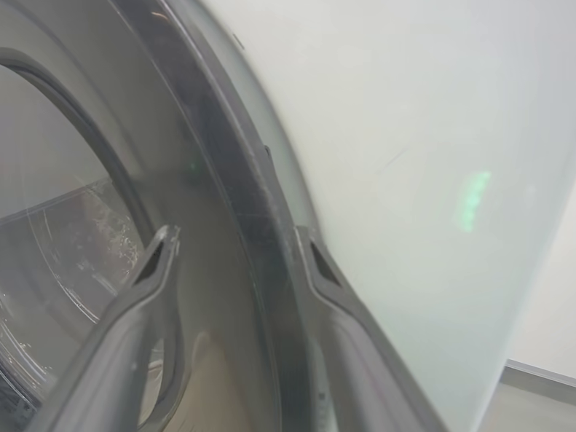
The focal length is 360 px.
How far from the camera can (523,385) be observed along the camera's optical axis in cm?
83.5

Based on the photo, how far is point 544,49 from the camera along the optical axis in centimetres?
10.6

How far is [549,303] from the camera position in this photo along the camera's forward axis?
73.1cm

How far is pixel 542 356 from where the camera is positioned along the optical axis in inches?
30.19

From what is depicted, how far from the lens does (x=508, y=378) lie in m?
0.844

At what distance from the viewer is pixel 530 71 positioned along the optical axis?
10.9cm

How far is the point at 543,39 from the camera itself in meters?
0.105

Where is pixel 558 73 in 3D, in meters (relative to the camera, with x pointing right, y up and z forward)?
(0.072, 0.038, 0.107)

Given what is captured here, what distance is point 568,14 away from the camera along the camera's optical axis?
0.101 m

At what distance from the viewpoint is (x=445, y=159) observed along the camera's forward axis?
4.81 inches
